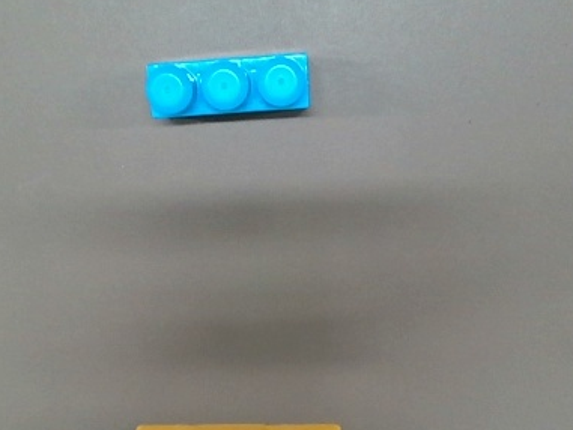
<question>depth of pixel column 93, row 9
Measure in cm.</question>
<answer>37.5 centimeters</answer>
<question>depth of pixel column 558, row 30
Measure in cm.</question>
<answer>37.8 centimeters</answer>
<question>depth of pixel column 381, row 127
Measure in cm.</question>
<answer>39.0 centimeters</answer>
<question>depth of pixel column 158, row 265
Measure in cm.</question>
<answer>40.9 centimeters</answer>
